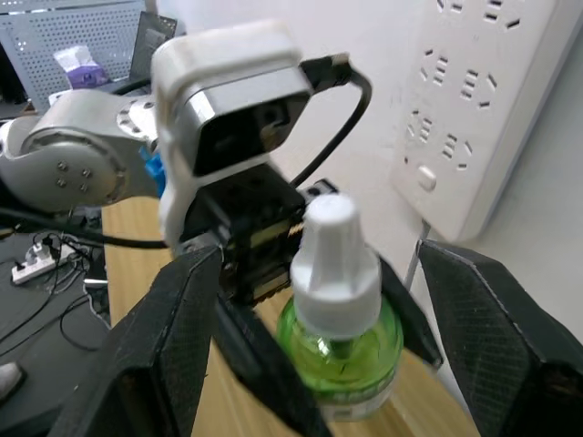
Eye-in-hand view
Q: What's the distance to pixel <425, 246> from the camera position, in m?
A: 0.100 m
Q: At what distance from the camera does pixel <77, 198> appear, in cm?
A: 22.4 cm
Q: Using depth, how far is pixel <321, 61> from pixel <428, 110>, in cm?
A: 14.7 cm
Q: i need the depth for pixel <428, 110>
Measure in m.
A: 0.258 m
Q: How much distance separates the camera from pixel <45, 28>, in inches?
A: 41.5 in
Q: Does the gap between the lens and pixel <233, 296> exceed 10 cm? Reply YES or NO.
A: YES
